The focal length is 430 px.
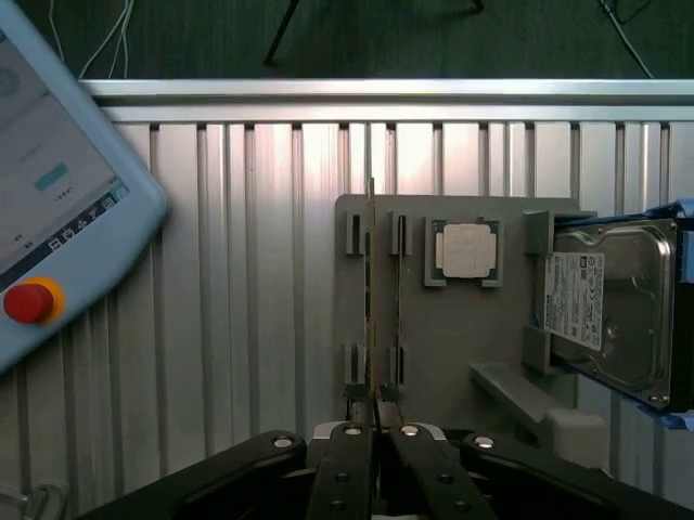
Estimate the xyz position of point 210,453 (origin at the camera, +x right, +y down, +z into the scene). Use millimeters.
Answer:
(-116, 162, 366)

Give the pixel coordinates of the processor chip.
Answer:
(468, 249)

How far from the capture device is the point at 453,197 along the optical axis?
357mm

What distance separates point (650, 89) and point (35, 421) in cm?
60.0

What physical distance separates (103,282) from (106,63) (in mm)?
1120

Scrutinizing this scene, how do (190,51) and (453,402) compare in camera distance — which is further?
(190,51)

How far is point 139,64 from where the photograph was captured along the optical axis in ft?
3.812

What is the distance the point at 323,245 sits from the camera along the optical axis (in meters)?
0.361

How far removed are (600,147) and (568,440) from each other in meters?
0.261

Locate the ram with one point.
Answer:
(372, 293)

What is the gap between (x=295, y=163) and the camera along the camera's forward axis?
0.363 metres

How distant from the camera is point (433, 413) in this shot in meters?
0.358

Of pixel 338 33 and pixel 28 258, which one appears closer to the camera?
pixel 28 258

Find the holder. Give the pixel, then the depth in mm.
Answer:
[445,347], 358 mm

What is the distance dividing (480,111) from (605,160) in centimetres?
11.7

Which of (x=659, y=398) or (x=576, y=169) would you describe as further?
(x=576, y=169)

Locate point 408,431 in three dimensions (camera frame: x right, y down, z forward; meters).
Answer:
(0.016, 0.043, 0.110)

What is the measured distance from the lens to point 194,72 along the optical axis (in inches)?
45.69

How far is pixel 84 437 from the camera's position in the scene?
36.3 cm

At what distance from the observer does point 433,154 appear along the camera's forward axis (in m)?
0.364
